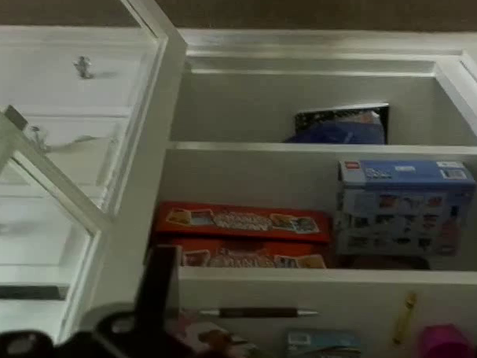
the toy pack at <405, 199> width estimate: 19.9 cm
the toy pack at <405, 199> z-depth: 87.3 cm
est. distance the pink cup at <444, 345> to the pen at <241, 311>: 23.7 cm
